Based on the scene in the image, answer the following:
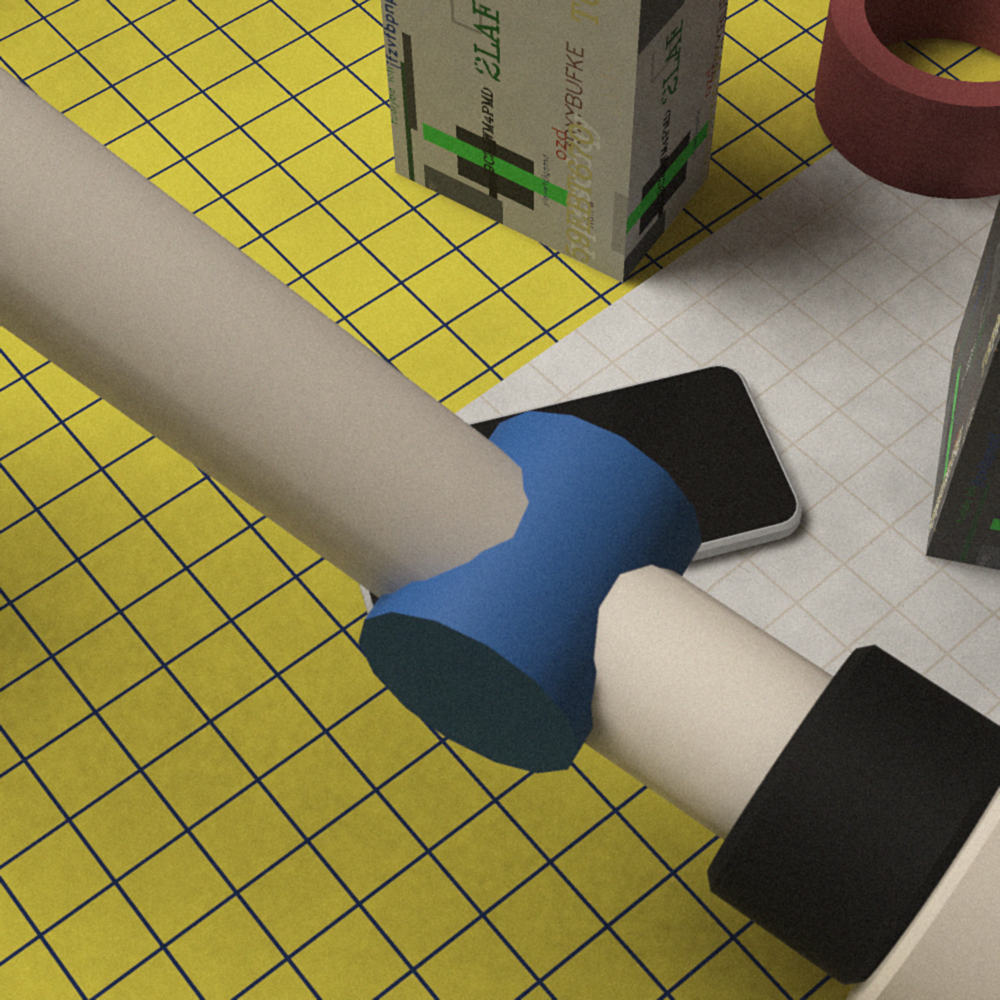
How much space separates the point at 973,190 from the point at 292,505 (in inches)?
15.17

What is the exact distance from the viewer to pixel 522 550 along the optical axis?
40.9 cm

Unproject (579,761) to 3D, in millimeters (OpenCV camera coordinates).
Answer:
(25, 82, 573)

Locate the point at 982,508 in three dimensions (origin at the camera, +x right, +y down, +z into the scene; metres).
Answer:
(0.152, 0.003, 0.580)

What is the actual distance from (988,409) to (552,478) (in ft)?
0.590

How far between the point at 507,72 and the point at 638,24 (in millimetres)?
67

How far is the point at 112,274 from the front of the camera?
1.254 ft

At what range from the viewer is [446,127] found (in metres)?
0.672

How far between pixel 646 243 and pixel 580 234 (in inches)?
1.04

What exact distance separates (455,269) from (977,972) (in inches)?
15.05

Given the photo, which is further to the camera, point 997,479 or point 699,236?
point 699,236

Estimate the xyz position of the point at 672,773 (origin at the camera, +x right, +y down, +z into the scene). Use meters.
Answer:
(0.038, 0.061, 0.409)

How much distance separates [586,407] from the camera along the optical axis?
63.6cm

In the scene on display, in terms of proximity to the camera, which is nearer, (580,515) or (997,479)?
(580,515)

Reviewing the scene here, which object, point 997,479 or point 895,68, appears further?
point 895,68

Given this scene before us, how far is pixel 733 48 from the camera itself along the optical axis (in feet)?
2.457

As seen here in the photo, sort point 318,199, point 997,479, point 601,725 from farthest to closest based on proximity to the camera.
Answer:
point 318,199, point 997,479, point 601,725

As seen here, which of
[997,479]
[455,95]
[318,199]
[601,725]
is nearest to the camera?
[601,725]

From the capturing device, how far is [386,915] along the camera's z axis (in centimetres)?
54.6

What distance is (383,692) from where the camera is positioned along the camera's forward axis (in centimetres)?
58.7

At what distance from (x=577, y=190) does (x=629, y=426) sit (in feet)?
0.295

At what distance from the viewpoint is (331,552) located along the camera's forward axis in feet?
1.357

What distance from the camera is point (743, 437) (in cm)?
62.8
